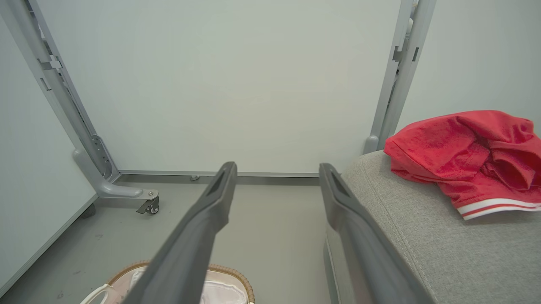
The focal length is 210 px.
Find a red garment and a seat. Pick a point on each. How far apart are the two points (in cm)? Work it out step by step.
Red garment: pixel (469, 156), depth ≈ 25.2 cm
Seat: pixel (422, 236), depth ≈ 24.5 cm
Difference across the image ≈ 11.8 cm
Depth difference = 25.2 - 24.5 = 0.7 cm
Total distance = √(difference across the image² + depth difference²) = √(11.8² + 0.7²) = 11.8 cm
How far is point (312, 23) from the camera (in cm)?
52.5
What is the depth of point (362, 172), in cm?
38.4
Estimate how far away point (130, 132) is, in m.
0.720
